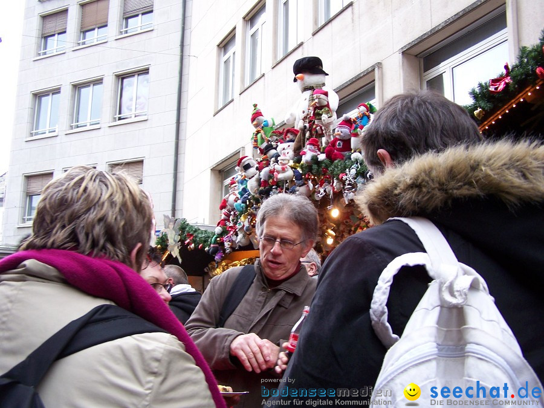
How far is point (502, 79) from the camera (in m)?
3.449
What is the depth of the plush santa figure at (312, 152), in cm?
514.8
